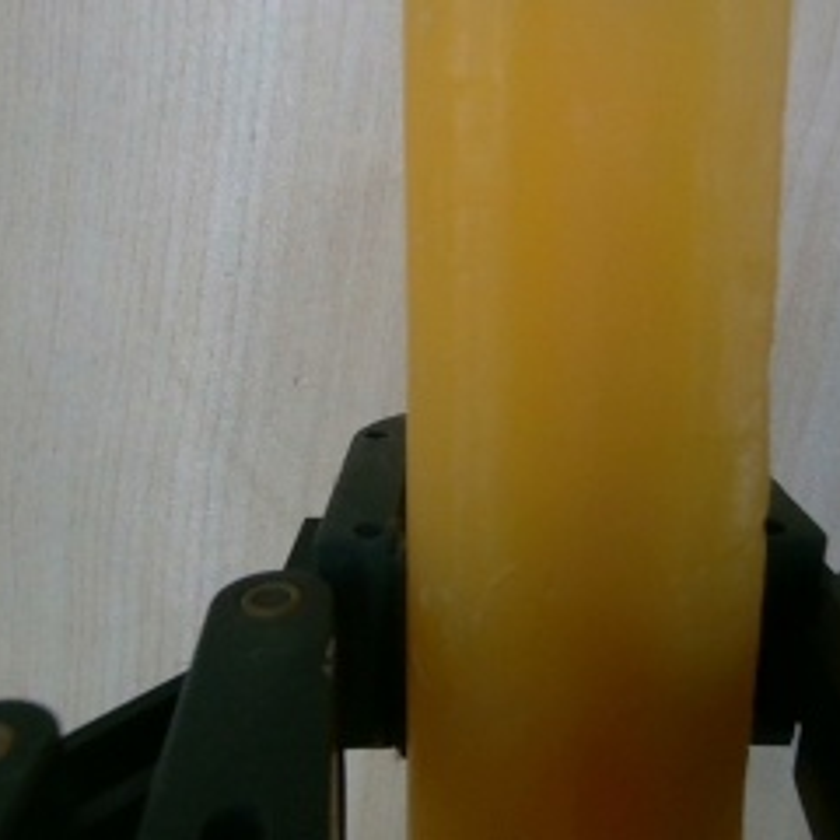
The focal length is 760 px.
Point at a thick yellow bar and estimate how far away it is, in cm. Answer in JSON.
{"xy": [593, 106], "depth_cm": 5.9}
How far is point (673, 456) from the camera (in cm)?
6.4
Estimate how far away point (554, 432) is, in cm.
6.3
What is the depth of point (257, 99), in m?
0.126
